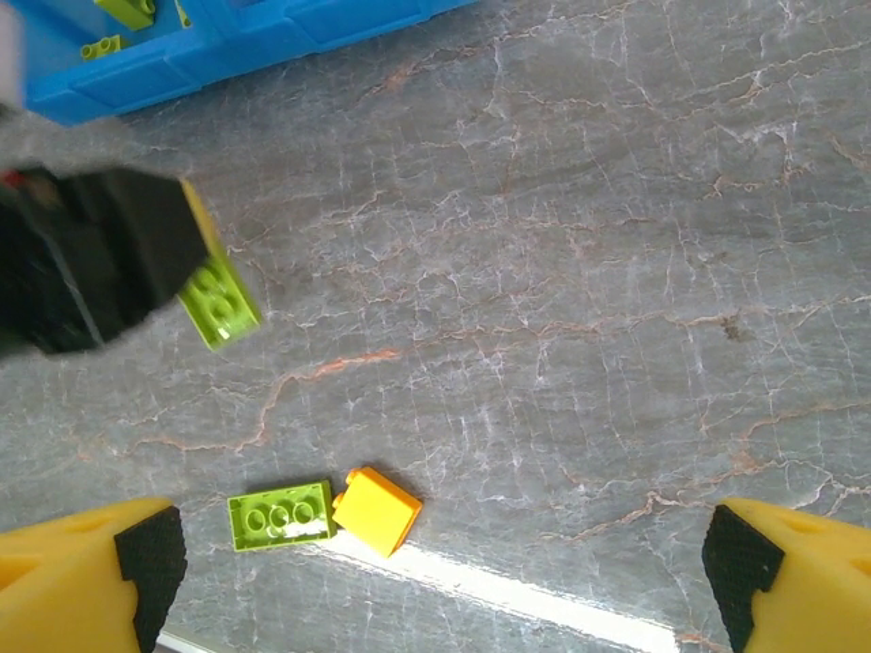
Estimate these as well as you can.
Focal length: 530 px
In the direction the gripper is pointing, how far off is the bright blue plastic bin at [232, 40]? Roughly 26.5 centimeters.
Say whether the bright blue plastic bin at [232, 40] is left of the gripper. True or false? true
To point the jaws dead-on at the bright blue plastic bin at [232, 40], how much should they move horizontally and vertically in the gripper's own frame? Left 11.7 centimeters, then up 8.5 centimeters.
